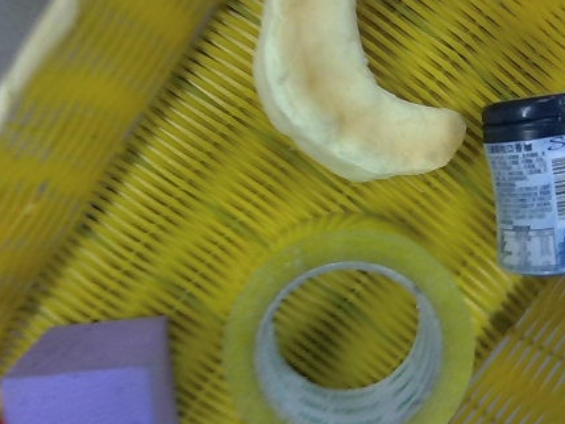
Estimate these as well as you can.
The point at [518, 223] appears at a camera distance of twenty-six centimetres.
In camera coordinates, the point at [304, 103] has a depth of twenty-six centimetres.
The point at [44, 294] appears at a camera distance of thirty-one centimetres.
The real-world distance between the point at [7, 235] and the point at [107, 181] is approximately five centimetres.
Depth comparison of the point at [430, 390] and the point at [107, 181]: the farther is the point at [107, 181].
